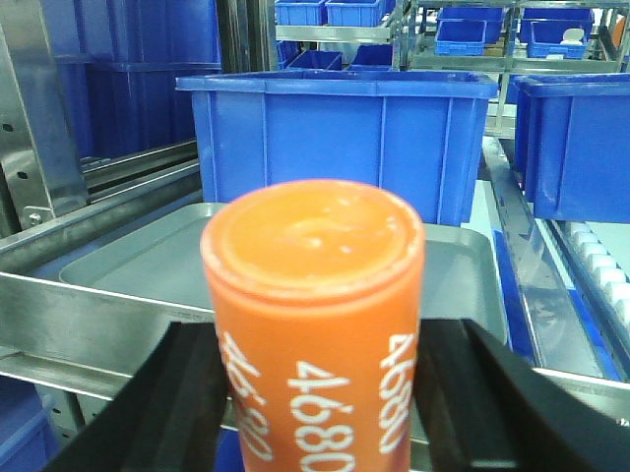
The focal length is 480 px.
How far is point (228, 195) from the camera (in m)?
0.603
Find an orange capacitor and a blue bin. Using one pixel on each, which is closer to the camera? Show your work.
Orange capacitor: at (313, 294), depth ≈ 8.0 cm
Blue bin: at (335, 147), depth ≈ 54.9 cm
Comparison: 8.0 < 54.9
Closer to the camera: orange capacitor
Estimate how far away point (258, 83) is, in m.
0.534
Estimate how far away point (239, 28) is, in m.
0.981
